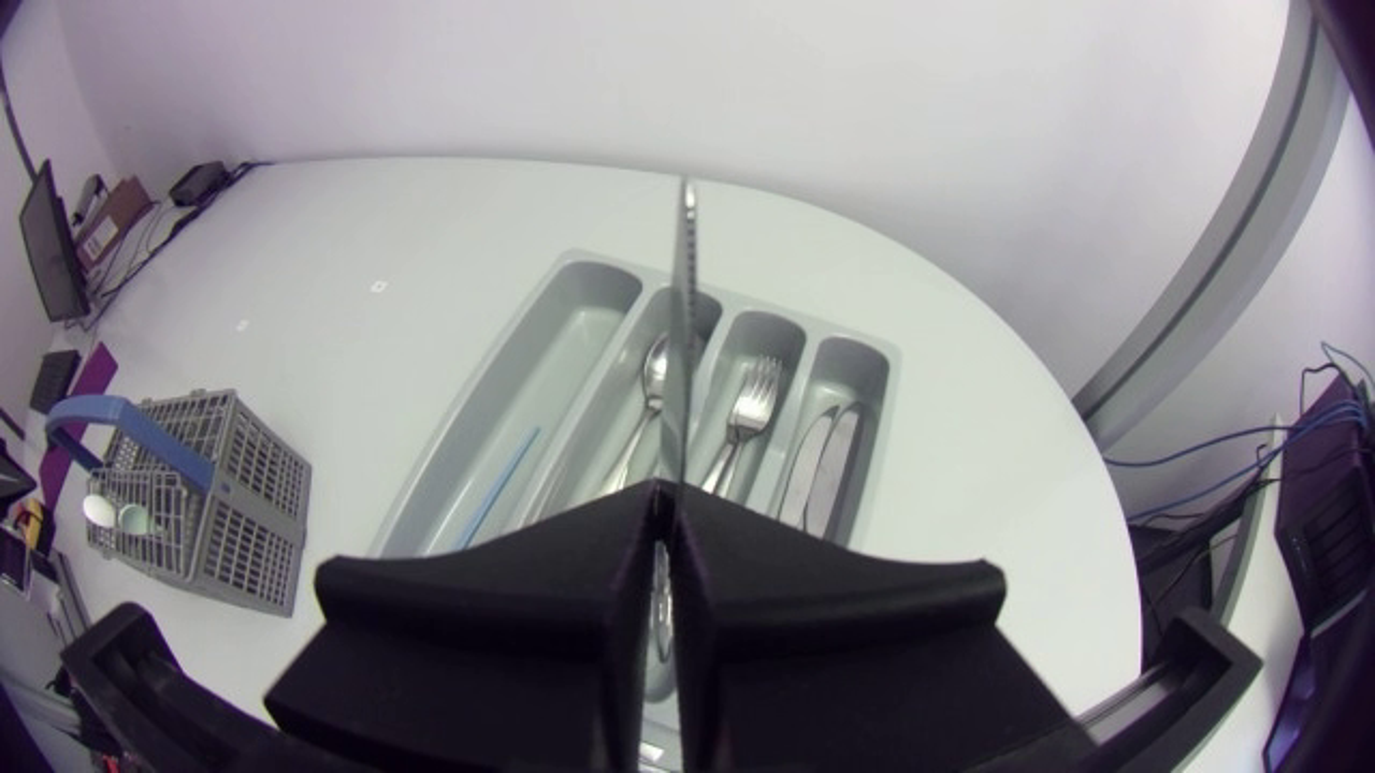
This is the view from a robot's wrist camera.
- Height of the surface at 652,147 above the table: 2.4 cm
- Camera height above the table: 32.7 cm
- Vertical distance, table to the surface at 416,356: 0.0 cm
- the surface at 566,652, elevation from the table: 28.4 cm
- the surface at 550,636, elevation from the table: 28.5 cm
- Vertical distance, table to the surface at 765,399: 1.7 cm
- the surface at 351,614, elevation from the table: 28.4 cm
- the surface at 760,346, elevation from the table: 3.1 cm
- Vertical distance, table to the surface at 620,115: 6.6 cm
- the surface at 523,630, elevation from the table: 28.6 cm
